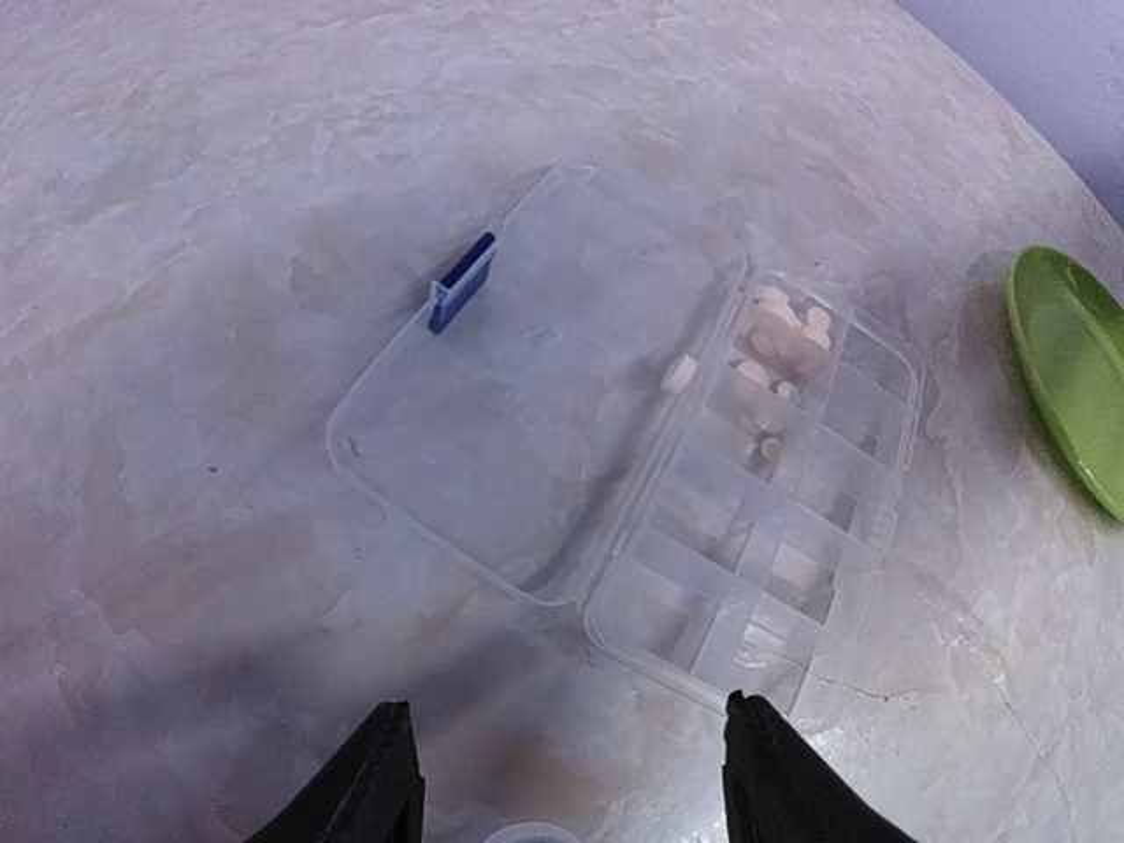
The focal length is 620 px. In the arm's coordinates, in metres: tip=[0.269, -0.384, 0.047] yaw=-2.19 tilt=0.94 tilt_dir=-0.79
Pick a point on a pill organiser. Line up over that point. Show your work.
Pill organiser: at (677, 606)
Spot straight below the gripper: (532, 725)
Offset right in the picture ≈ 0.036 m
Offset up in the picture ≈ 0.028 m
Picture right, in the arm's axes = (cos(yaw), sin(yaw)) = (cos(-2.19), sin(-2.19)) = (-0.580, -0.814)
Picture up, in the arm's axes = (-sin(yaw), cos(yaw)) = (0.814, -0.580)
Move = offset right × picture right + offset up × picture up = 0.036 × (-0.580, -0.814) + 0.028 × (0.814, -0.580) = (0.002, -0.046) m
New position = tip + move = (0.269, -0.384) + (0.002, -0.046) = (0.271, -0.430) m
Length of the move = √(0.002² + (-0.046)²) = 0.046 m
Lined up before moving (within 0.02 m)? 0.046 ≥ 0.02, so no
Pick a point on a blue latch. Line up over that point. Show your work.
Blue latch: at (461, 281)
Spot straight below the gripper: (532, 725)
Offset right in the picture ≈ -0.022 m
Offset up in the picture ≈ 0.110 m
Picture right, in the arm's axes = (cos(yaw), sin(yaw)) = (cos(-2.19), sin(-2.19)) = (-0.580, -0.814)
Picture up, in the arm's axes = (-sin(yaw), cos(yaw)) = (0.814, -0.580)
Move = offset right × picture right + offset up × picture up = -0.022 × (-0.580, -0.814) + 0.110 × (0.814, -0.580) = (0.102, -0.046) m
New position = tip + move = (0.269, -0.384) + (0.102, -0.046) = (0.371, -0.430) m
Length of the move = √(0.102² + (-0.046)²) = 0.112 m
Lined up before moving (within 0.02 m)? 0.112 ≥ 0.02, so no
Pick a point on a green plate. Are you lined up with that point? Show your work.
Green plate: at (1072, 387)
Spot straight below the gripper: (532, 725)
Offset right in the picture ≈ 0.243 m
Offset up in the picture ≈ 0.111 m
Picture right, in the arm's axes = (cos(yaw), sin(yaw)) = (cos(-2.19), sin(-2.19)) = (-0.580, -0.814)
Picture up, in the arm's axes = (-sin(yaw), cos(yaw)) = (0.814, -0.580)
Move = offset right × picture right + offset up × picture up = 0.243 × (-0.580, -0.814) + 0.111 × (0.814, -0.580) = (-0.051, -0.262) m
New position = tip + move = (0.269, -0.384) + (-0.051, -0.262) = (0.218, -0.646) m
Length of the move = √((-0.051)² + (-0.262)²) = 0.267 m
Lined up (within 0.02 m)? 0.267 ≥ 0.02, so no
